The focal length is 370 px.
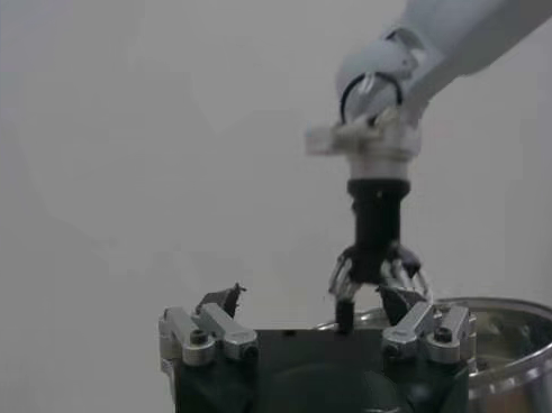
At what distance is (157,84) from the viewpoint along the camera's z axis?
0.652 meters

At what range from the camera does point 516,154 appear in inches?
32.26

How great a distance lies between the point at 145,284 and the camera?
25.29 inches

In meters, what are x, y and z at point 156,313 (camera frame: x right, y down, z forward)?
(-0.206, 0.186, 0.644)

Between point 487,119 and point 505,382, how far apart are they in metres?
0.721

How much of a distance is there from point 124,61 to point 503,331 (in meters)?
0.689

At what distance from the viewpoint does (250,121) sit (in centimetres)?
68.2

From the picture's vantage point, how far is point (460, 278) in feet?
2.469

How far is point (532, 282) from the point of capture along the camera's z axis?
787 mm

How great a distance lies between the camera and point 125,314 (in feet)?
2.081

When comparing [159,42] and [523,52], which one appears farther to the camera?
[523,52]

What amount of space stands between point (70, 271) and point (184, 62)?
0.406 m

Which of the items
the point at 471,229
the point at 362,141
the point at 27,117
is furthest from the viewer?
the point at 471,229

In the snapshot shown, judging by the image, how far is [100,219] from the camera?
63.4cm

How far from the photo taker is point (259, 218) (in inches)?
26.85

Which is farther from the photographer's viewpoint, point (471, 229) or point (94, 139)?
point (471, 229)

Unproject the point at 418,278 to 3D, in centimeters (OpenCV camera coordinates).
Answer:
(13.7, 7.0, 35.0)

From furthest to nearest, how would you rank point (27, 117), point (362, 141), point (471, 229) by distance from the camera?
point (471, 229)
point (27, 117)
point (362, 141)

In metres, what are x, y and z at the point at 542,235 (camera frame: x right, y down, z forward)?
(0.604, 0.065, 0.812)

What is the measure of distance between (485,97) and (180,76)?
25.48 inches

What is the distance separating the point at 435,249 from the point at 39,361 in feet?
2.449

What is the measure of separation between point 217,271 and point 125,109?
320 millimetres

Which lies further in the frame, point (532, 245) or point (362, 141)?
point (532, 245)
